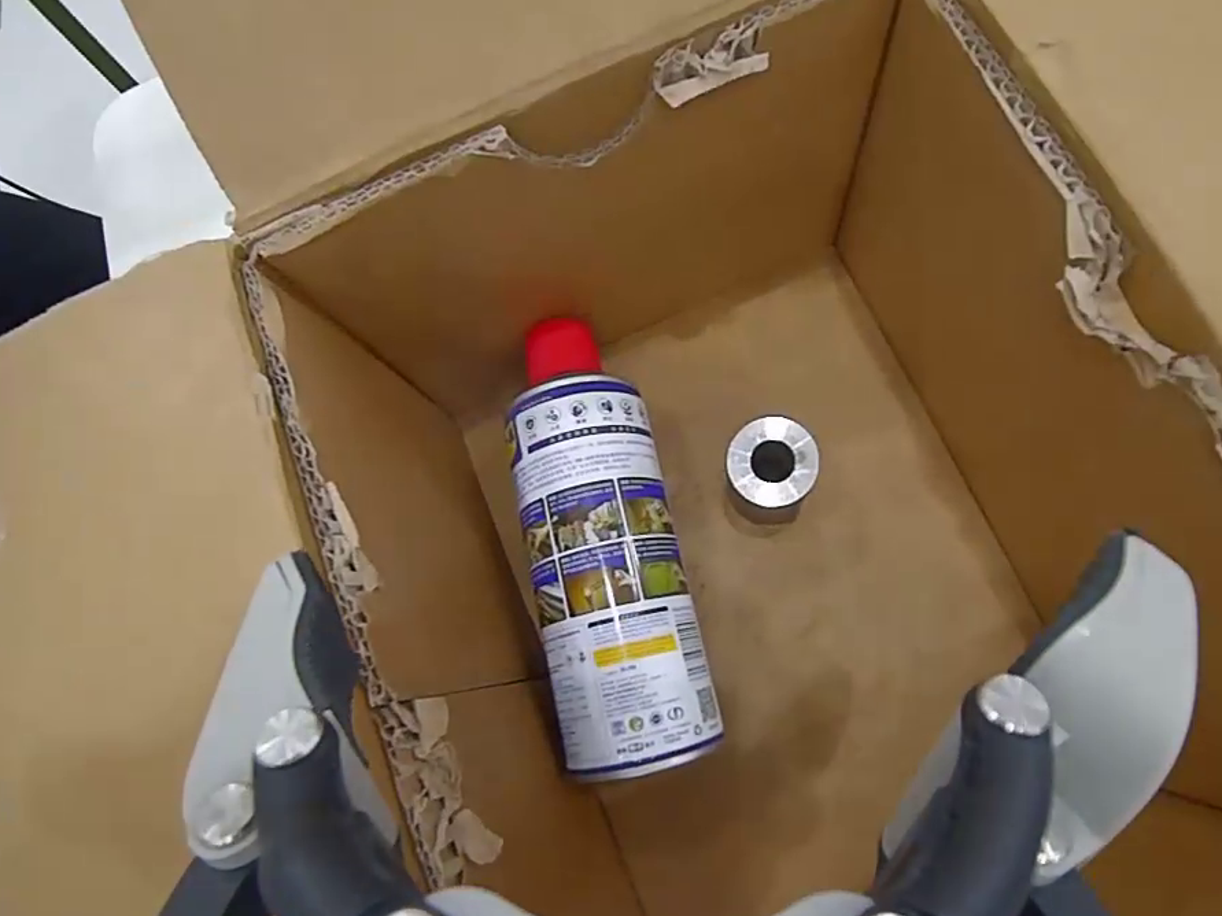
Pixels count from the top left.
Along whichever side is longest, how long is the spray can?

close to 19 centimeters

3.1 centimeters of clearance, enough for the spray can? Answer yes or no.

No

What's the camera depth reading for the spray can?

It's 25 centimeters away.

